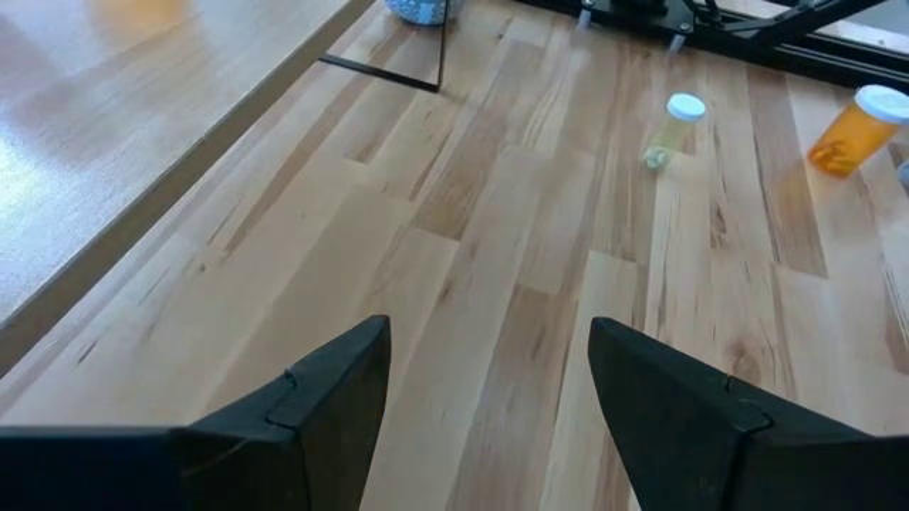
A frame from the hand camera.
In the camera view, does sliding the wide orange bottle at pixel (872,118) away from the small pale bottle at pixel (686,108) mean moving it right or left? Right
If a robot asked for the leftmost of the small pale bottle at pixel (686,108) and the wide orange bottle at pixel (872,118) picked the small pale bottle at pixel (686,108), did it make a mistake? No
